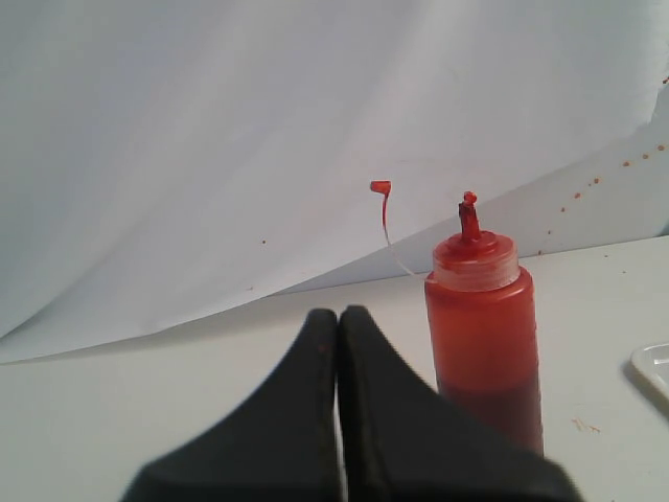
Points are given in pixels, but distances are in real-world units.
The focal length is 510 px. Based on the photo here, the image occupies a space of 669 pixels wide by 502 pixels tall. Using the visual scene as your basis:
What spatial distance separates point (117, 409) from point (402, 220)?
371mm

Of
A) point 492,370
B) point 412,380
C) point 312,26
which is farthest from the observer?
point 312,26

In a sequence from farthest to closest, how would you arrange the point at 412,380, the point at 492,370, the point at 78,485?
the point at 78,485
the point at 492,370
the point at 412,380

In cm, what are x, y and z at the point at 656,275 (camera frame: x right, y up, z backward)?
(37.7, -5.5, -60.5)

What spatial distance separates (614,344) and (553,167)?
208mm

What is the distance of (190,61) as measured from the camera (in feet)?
1.855

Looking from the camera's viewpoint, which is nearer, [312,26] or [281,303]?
[312,26]

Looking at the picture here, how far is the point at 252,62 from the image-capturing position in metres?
0.563

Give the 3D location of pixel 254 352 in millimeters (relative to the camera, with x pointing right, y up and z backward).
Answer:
(-89, -143, -588)

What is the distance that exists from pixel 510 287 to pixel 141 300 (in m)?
0.500

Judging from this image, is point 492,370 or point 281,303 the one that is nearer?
point 492,370

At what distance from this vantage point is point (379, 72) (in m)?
0.561

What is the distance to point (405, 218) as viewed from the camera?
24.25 inches

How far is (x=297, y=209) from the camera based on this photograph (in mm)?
613

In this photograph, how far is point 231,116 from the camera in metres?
0.585

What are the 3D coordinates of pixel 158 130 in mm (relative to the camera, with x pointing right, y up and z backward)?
(-200, 112, -594)

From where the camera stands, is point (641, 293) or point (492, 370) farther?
point (641, 293)

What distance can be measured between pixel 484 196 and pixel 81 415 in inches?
19.68

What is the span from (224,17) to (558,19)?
1.149 feet

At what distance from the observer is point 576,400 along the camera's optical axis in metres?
0.433

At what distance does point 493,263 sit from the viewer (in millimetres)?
313

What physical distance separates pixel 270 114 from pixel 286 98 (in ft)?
0.085

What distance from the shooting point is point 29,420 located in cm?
54.1
